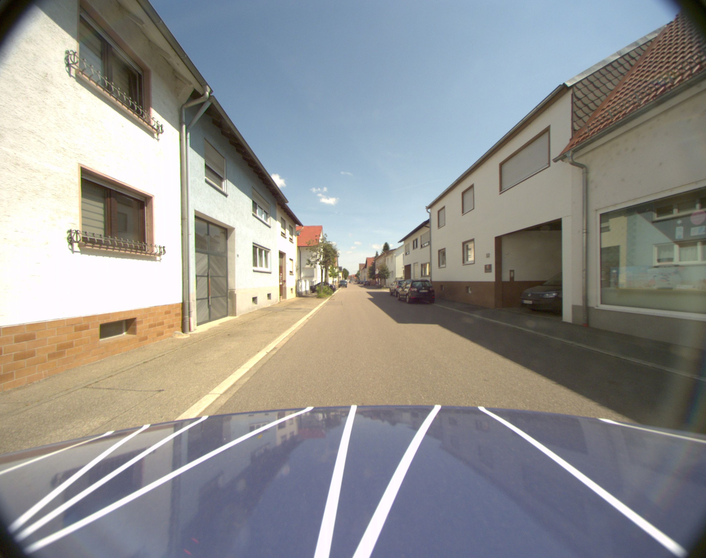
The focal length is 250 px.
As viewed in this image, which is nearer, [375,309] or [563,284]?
[563,284]

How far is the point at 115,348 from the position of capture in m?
4.86

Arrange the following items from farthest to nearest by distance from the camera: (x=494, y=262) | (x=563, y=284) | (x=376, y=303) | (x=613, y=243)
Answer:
(x=376, y=303)
(x=494, y=262)
(x=563, y=284)
(x=613, y=243)

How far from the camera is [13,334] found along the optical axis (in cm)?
339

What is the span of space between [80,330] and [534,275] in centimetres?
1520

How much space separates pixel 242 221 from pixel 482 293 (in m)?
12.0

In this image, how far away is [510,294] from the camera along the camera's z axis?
1168 cm

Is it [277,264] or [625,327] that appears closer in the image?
[625,327]

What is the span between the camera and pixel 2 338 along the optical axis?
327 centimetres

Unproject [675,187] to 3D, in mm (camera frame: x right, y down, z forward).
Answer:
(6760, -1984, 5225)

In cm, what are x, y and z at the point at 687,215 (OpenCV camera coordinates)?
(924, -184, 688)

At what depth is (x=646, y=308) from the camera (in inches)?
232

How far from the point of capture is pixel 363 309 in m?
13.8

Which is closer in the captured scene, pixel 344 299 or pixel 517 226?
pixel 517 226

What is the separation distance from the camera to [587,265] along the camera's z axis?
705cm

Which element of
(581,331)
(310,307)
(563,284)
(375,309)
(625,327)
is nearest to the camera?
(625,327)

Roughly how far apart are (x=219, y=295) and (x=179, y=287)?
2906 mm

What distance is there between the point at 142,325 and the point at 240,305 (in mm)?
4994

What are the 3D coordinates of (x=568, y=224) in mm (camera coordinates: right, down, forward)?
(6692, -1800, 7749)

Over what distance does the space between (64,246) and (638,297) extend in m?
11.8

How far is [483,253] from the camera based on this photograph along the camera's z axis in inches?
497

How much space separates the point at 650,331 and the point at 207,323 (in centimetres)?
1220

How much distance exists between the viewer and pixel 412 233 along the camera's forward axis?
25.7 m
